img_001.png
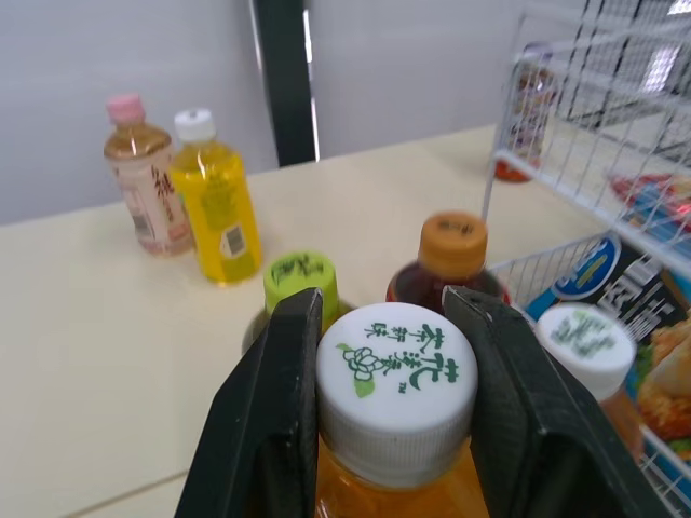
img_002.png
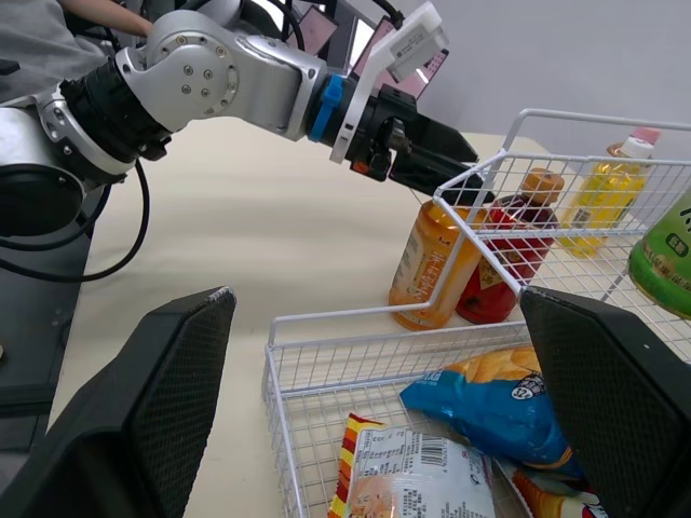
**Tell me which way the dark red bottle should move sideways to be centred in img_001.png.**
left

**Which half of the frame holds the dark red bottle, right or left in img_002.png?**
right

